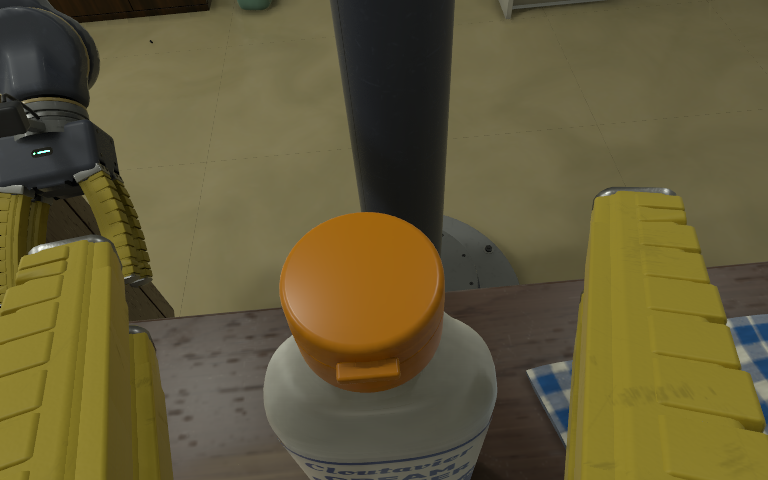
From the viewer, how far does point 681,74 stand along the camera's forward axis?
5.587 feet

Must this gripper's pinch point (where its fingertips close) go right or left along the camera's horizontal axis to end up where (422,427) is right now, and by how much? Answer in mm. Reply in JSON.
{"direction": "right", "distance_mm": 18}

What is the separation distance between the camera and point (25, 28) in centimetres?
47.7

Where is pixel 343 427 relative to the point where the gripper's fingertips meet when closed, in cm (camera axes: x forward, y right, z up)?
(1.0, -0.5, -4.6)

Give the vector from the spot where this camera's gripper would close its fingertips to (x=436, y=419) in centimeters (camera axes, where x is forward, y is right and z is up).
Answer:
(1.1, 2.3, -4.4)

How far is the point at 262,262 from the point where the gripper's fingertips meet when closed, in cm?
125.6

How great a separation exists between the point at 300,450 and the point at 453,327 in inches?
2.60

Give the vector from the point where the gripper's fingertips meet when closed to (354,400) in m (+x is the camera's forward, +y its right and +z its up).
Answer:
(-0.007, -0.001, -0.032)

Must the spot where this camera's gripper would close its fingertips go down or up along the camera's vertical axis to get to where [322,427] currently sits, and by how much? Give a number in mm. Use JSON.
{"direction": "down", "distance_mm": 46}

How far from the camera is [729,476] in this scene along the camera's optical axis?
0.205ft

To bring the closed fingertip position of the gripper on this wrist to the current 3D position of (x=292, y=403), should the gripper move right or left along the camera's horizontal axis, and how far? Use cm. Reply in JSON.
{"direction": "left", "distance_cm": 2.1}

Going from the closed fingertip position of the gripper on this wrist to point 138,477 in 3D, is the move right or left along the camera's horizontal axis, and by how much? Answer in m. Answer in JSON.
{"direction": "left", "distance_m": 0.043}

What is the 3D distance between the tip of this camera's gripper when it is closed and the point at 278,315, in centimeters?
22.9

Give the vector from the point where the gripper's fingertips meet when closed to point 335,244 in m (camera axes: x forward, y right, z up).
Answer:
(-0.018, -0.005, 0.009)

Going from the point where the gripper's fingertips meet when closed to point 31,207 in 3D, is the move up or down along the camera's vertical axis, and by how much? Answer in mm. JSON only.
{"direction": "up", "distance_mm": 42}

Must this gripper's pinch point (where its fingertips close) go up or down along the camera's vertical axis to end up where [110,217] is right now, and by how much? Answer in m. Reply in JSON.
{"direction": "up", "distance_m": 0.031}

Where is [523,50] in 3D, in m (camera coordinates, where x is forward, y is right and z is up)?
(1.826, 0.488, 0.663)

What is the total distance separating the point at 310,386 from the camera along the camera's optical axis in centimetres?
14.7

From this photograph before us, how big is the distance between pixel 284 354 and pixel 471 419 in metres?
0.06

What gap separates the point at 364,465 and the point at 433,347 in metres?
0.07
